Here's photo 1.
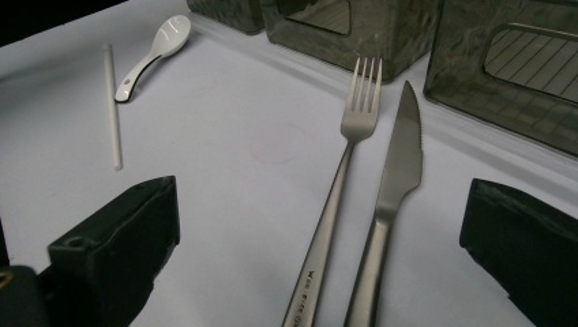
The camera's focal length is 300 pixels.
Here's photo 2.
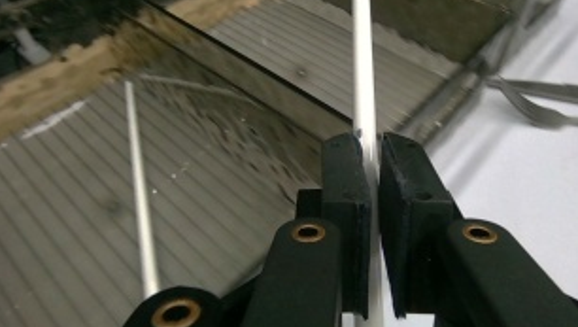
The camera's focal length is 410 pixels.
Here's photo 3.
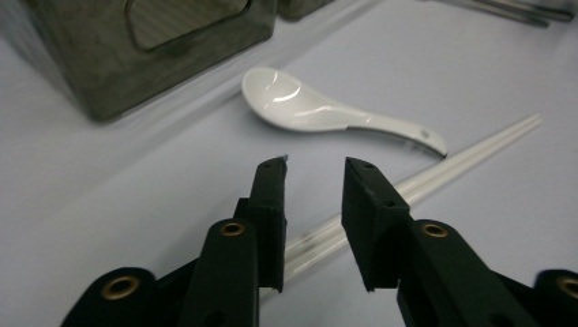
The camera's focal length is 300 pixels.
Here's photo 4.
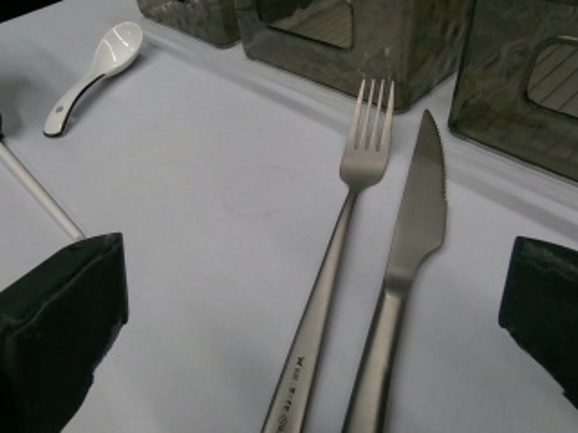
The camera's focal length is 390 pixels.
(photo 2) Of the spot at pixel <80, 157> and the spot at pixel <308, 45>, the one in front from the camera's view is the spot at pixel <80, 157>.
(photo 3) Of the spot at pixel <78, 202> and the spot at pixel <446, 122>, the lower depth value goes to the spot at pixel <78, 202>.
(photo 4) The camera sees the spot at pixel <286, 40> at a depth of 0.265 metres.
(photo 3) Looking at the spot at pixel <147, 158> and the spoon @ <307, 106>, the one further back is the spoon @ <307, 106>.
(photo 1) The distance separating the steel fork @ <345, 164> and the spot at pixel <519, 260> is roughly 0.117 metres.
